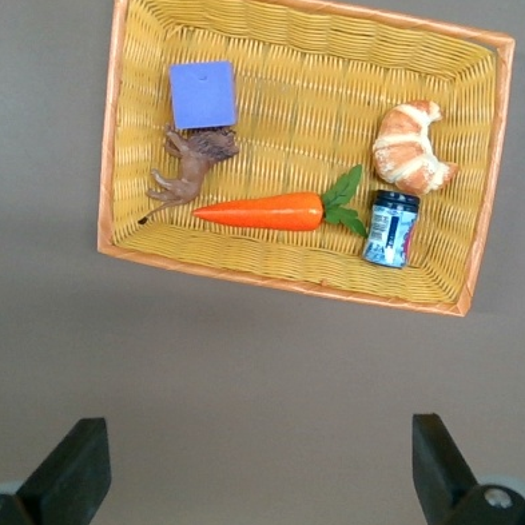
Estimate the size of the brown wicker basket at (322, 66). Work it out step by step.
Actual size ≈ 39.4 cm
Edge pixels: (105, 111), (495, 177)
Size in the image = √((495 - 105)² + (177 - 111)²) = 396 px
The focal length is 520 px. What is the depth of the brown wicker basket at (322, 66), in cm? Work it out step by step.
Distance = focal length · actual size / size in the image = 520 · 39.4 / 396 = 51.7 cm
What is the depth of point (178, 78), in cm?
50.7
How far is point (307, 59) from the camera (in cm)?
56.2
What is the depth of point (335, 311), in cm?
59.6
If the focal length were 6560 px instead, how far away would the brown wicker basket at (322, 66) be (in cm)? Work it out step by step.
Distance = focal length · actual size / size in the image = 6560 · 39.4 / 396 = 652.7 cm
